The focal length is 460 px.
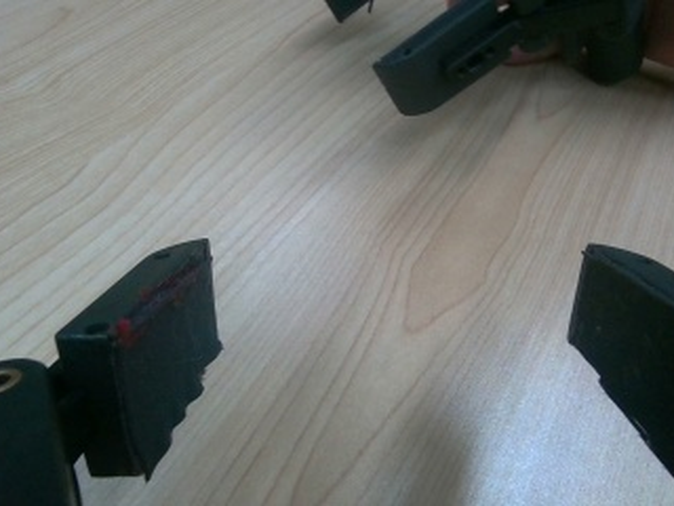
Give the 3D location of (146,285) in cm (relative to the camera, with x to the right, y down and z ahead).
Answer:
(-3.2, 0.5, 7.8)

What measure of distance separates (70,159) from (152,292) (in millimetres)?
124

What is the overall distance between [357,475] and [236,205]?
0.316 feet

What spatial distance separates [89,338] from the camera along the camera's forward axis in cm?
6.4

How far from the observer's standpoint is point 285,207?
0.538 feet

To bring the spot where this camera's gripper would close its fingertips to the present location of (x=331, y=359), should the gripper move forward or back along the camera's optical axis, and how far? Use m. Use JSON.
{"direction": "forward", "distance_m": 0.019}

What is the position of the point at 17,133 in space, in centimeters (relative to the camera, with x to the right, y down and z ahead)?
(-12.1, -4.5, 17.7)

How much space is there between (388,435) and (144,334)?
7.5cm

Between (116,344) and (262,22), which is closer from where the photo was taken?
(116,344)

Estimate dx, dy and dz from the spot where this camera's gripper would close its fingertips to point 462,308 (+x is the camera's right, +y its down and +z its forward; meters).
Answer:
(0.027, 0.010, 0.031)

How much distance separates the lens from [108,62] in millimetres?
207

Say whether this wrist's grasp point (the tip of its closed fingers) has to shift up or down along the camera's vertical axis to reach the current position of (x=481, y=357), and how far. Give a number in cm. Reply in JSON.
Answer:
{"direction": "down", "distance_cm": 2.4}

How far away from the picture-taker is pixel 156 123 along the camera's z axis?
0.608ft

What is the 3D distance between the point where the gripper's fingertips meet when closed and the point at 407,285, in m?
0.036

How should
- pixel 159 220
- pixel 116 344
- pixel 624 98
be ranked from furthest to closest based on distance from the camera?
pixel 624 98 → pixel 159 220 → pixel 116 344

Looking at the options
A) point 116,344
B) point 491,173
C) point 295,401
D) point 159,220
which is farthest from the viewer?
point 491,173

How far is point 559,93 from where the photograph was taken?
0.714 feet

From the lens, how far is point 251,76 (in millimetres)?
208

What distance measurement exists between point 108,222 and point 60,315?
0.035 meters

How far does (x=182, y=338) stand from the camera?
82mm

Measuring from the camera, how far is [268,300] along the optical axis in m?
0.142

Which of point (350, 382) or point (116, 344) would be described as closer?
point (116, 344)

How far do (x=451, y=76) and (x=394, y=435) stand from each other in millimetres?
108

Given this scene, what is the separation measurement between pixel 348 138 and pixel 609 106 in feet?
0.431

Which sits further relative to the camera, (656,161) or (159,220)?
(656,161)

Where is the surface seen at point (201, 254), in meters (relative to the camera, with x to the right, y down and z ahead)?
(-0.026, 0.000, 0.090)

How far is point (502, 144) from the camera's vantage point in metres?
0.193
